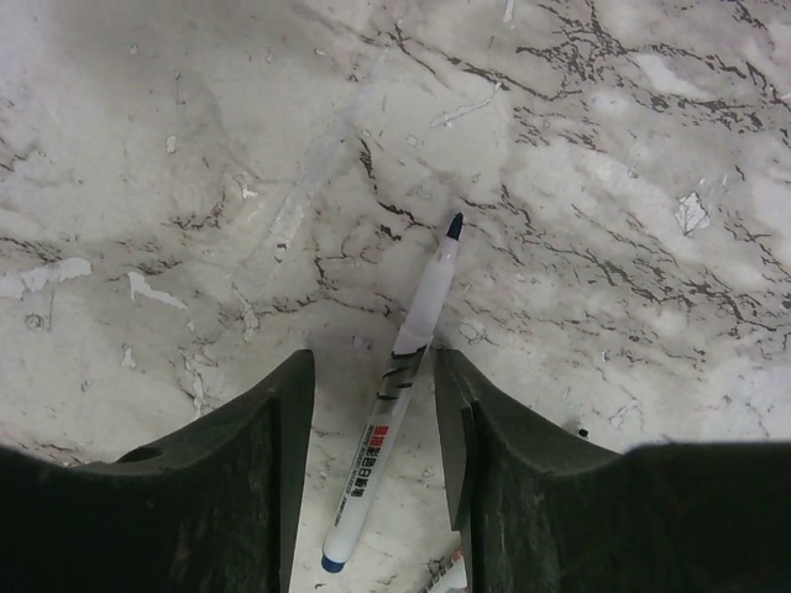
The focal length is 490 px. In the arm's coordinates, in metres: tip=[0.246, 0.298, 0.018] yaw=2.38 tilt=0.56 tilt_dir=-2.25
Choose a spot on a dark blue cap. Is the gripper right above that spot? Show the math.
Dark blue cap: at (334, 567)
Where the gripper would land: (376, 355)
Error right in the picture ≈ -0.016 m
Error up in the picture ≈ -0.082 m
Picture right, in the arm's axes = (cos(yaw), sin(yaw)) = (cos(2.38), sin(2.38)) = (-0.724, 0.690)
Picture up, in the arm's axes = (-sin(yaw), cos(yaw)) = (-0.690, -0.724)
Move = error right * picture right + error up * picture up = -0.016 * (-0.724, 0.690) + (-0.082) * (-0.690, -0.724) = (0.068, 0.048) m
Target = tip + move = (0.246, 0.298) + (0.068, 0.048) = (0.314, 0.346) m
Distance to move = sqrt(0.068^2 + 0.048^2) = 0.083 m
Lined up (within 0.02 m)? 0.083 >= 0.02, so no
